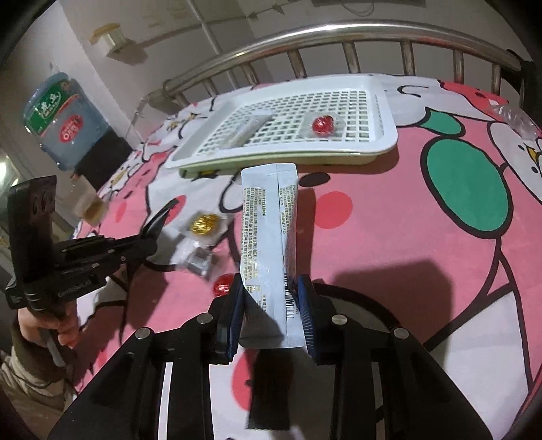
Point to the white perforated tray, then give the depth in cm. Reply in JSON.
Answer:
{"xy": [383, 112], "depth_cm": 18.0}

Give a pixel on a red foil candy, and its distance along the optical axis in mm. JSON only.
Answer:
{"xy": [322, 124], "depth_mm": 210}

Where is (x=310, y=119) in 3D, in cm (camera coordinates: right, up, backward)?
(5.6, 14.7, -25.7)

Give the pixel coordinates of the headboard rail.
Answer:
[339,34]

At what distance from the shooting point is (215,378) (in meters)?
0.120

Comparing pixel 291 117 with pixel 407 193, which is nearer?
pixel 407 193

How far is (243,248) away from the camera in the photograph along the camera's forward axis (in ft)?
0.388

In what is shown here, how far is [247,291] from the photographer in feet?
0.354

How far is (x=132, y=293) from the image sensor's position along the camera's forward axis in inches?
7.78

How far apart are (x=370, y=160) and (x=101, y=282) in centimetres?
26.9

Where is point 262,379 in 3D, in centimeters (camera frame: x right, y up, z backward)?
(-0.4, -10.2, -11.2)

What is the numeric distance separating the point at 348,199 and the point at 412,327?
0.388 ft

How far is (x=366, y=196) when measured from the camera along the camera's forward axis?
0.169m

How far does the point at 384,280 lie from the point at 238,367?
0.119 m

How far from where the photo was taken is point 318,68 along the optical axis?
3.757 ft

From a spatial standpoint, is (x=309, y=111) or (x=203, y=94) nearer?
(x=309, y=111)

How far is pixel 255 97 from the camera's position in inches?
14.88

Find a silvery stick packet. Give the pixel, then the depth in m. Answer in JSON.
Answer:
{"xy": [246, 130], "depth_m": 0.274}

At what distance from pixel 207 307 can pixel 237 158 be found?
15.2 cm

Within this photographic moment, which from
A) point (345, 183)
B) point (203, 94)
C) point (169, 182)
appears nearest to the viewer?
point (345, 183)

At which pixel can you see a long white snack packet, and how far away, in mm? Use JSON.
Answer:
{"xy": [268, 244], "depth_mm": 118}

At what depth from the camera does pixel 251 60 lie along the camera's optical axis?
41.4 cm
